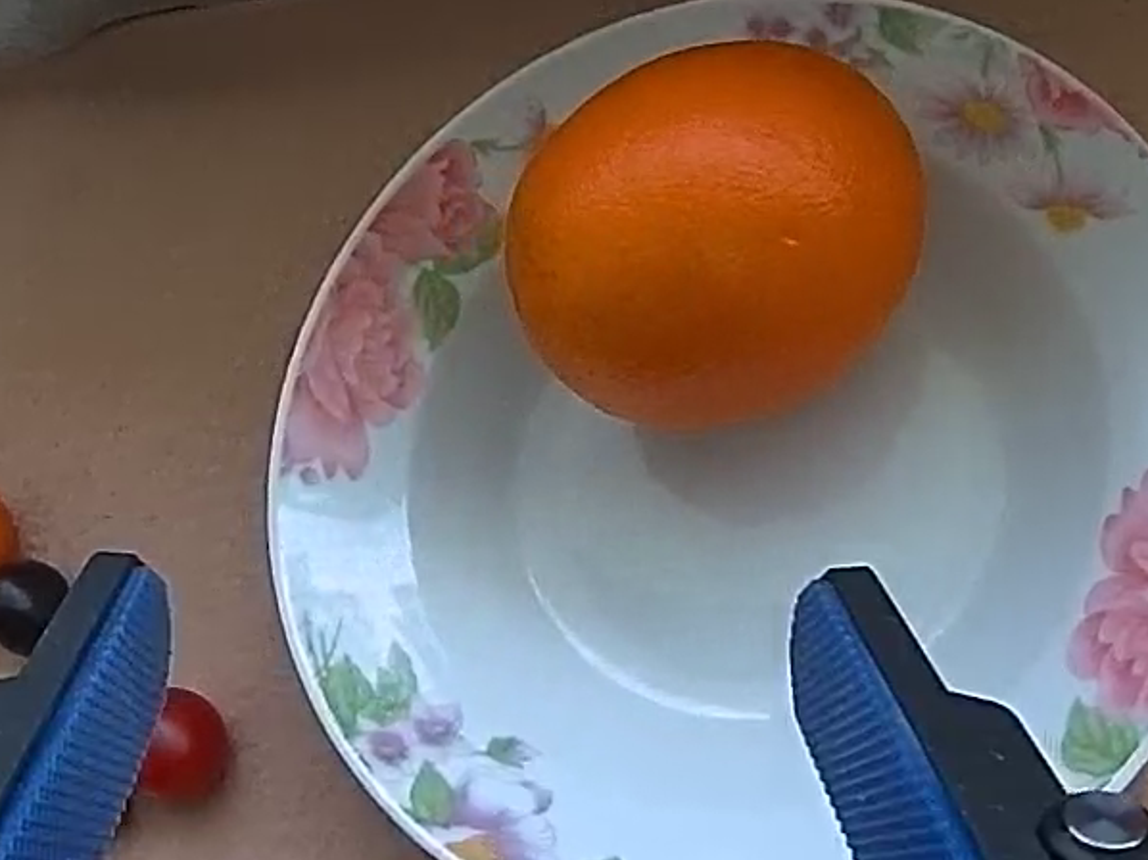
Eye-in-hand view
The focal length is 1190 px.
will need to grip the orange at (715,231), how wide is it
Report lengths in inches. Around 2.9 inches
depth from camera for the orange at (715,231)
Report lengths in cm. Around 18.3 centimeters
